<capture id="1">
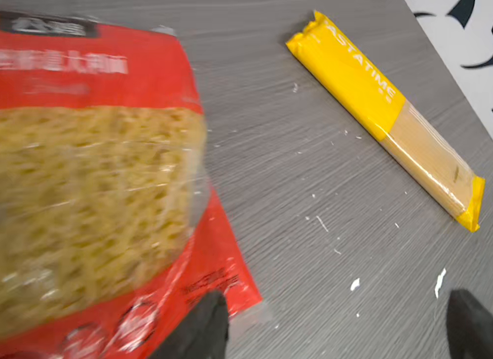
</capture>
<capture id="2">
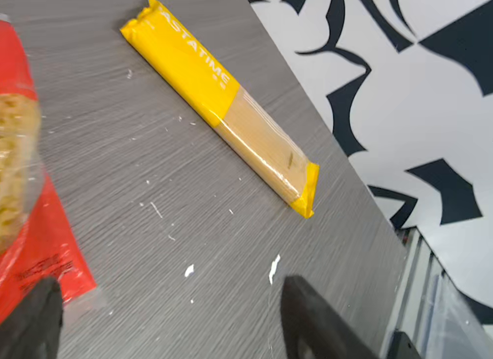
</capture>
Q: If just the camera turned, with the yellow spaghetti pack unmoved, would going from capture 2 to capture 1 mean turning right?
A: No.
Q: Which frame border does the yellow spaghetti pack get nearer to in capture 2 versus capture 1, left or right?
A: Left.
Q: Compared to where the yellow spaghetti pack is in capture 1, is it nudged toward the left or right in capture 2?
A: Left.
